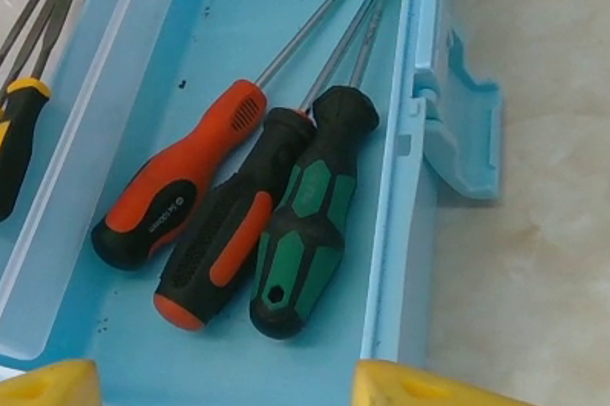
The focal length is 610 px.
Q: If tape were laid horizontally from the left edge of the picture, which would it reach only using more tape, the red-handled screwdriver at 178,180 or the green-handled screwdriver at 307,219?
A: the green-handled screwdriver
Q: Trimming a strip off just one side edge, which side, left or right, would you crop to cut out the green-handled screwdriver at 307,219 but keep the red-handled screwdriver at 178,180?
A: right
